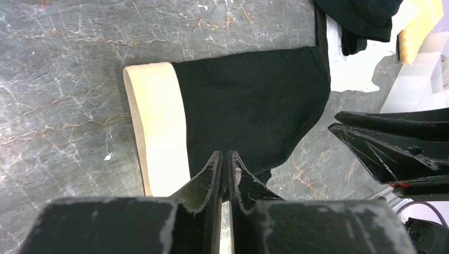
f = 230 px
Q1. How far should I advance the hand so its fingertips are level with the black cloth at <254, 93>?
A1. 10.2 centimeters.

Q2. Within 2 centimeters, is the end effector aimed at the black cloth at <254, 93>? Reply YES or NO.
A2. NO.

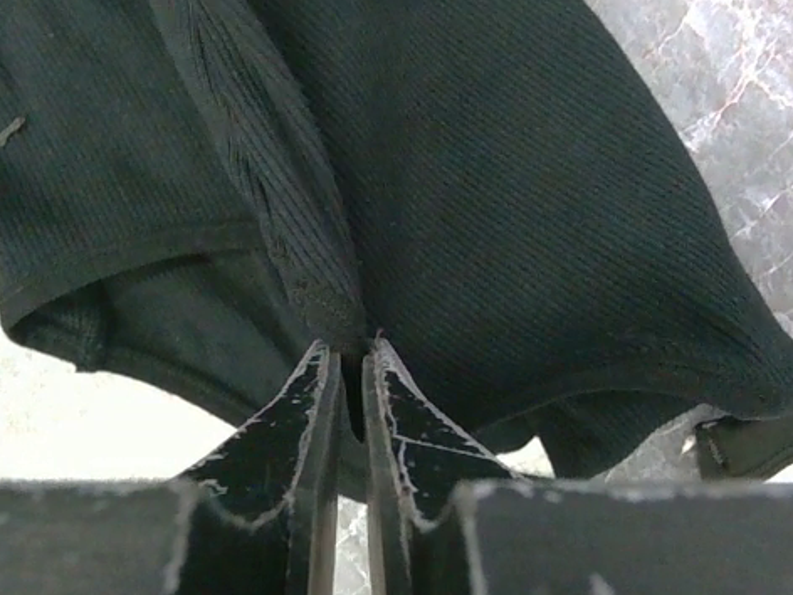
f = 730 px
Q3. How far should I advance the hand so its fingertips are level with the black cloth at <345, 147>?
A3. 4.7 centimeters.

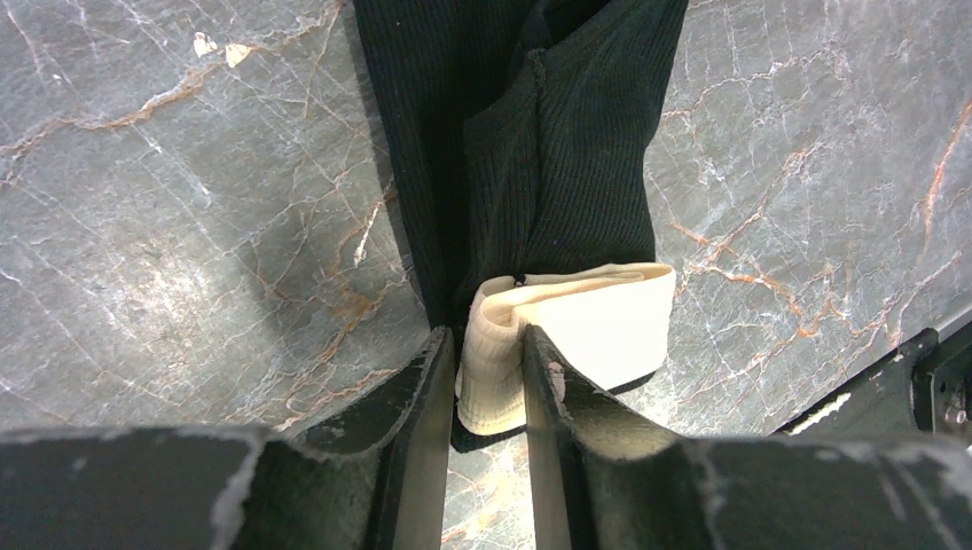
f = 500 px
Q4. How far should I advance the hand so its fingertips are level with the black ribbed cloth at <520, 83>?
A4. 5.3 centimeters.

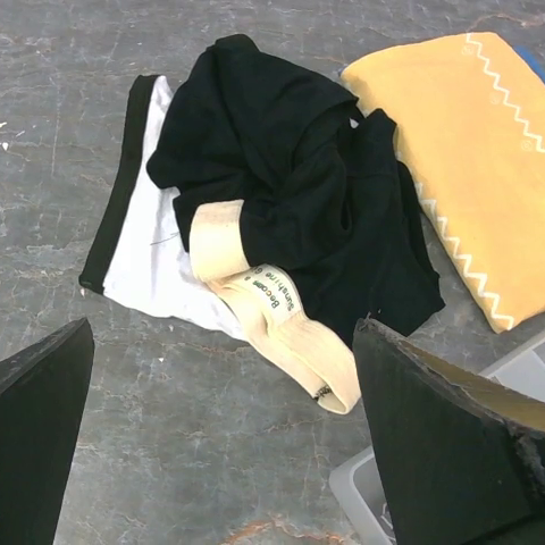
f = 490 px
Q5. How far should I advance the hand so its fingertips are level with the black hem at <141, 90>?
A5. 29.2 centimeters.

